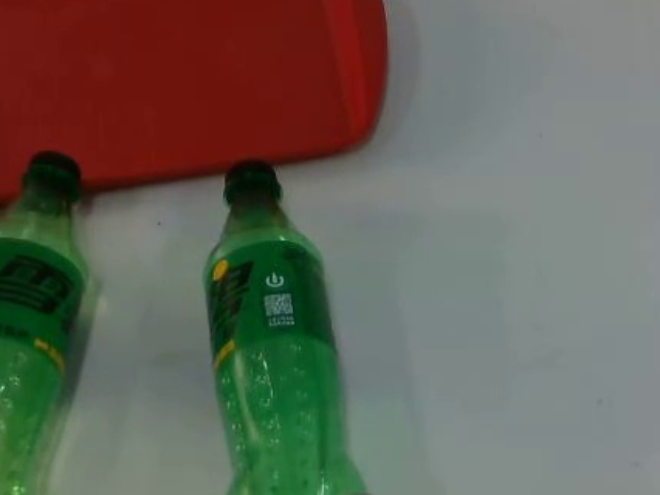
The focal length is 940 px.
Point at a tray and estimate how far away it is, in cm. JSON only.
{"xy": [171, 61], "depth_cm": 64.7}
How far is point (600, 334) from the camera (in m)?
0.488
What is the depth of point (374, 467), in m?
0.446
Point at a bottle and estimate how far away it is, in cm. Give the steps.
Pixel: (278, 379)
Opposite edges: (215, 381), (338, 372)
Size in the image = √((338 − 215)² + (381 − 372)²) = 123 px
Real size ≈ 5.5 cm
Depth = focal length × real size ÷ size in the image = 940 × 5.5 ÷ 123 = 42.0 cm
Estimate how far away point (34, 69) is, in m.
0.649
